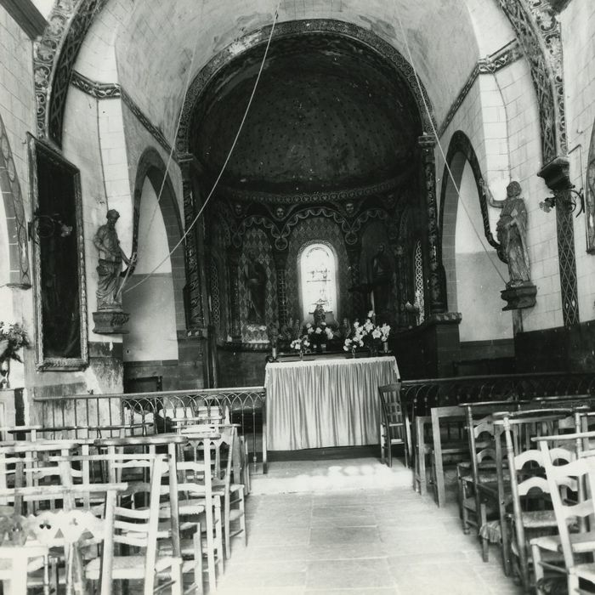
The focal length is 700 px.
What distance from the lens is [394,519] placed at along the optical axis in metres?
5.39

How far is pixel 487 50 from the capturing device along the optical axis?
9.33m

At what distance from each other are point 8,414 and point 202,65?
8187mm

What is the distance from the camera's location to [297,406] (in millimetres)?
8383

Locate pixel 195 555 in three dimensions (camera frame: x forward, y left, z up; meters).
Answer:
(3.73, 0.55, -1.38)

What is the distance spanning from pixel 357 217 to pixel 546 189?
8.02 metres

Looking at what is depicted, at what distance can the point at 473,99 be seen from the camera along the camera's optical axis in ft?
31.9

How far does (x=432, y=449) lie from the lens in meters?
5.95

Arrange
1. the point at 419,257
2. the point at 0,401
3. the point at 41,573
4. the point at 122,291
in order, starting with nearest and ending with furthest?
the point at 41,573
the point at 0,401
the point at 122,291
the point at 419,257

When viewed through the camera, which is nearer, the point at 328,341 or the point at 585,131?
the point at 585,131

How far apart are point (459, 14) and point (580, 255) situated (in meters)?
4.17

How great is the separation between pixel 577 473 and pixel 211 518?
2061 mm

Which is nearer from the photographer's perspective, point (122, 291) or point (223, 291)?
point (122, 291)

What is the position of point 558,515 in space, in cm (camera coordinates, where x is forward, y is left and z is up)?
(281, -105, -88)

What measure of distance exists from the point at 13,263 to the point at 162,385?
19.1ft

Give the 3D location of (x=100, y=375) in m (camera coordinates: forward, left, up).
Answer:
(8.73, 2.46, -0.97)

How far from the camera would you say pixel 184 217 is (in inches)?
500

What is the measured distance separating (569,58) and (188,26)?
20.0 feet

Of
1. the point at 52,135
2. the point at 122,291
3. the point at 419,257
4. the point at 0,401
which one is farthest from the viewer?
the point at 419,257

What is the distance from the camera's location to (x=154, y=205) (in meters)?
12.0

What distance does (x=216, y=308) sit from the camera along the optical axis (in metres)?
14.2

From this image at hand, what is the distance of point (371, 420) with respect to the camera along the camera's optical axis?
27.4 feet

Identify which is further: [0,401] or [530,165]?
[530,165]
